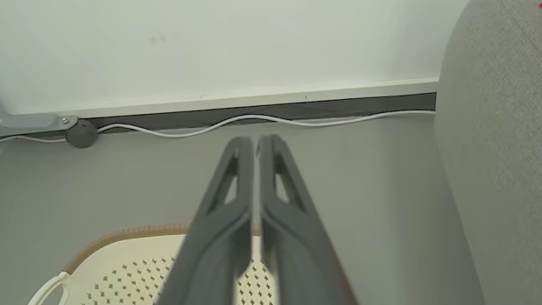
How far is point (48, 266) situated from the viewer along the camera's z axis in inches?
24.20

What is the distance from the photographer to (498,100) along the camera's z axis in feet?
1.161

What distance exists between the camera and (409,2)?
2.008 feet

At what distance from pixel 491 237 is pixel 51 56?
701 millimetres

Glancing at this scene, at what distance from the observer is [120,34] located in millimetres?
679

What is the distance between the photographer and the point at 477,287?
0.504 meters

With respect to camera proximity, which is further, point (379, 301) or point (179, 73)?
point (179, 73)

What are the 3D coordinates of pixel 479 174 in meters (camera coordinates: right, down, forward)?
(0.183, 0.019, 0.395)

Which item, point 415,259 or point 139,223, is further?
point 139,223

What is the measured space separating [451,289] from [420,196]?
0.443 feet

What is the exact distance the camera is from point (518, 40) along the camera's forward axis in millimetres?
352

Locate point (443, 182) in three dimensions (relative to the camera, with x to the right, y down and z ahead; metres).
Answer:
(0.236, 0.040, 0.615)

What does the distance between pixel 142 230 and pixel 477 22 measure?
40.3cm

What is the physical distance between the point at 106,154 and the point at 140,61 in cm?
18.6

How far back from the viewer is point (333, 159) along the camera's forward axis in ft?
2.228

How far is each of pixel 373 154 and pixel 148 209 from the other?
0.355 metres

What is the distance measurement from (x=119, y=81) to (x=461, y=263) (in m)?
0.592

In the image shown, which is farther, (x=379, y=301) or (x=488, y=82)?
(x=379, y=301)

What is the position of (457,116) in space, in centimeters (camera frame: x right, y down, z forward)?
(19.3, -3.8, 45.9)

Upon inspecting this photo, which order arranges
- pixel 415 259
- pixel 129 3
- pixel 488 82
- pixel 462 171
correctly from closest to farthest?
pixel 488 82, pixel 462 171, pixel 415 259, pixel 129 3

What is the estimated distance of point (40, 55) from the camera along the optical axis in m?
0.714

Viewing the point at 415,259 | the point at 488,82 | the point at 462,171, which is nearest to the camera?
the point at 488,82

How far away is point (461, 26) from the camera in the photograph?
1.526 ft
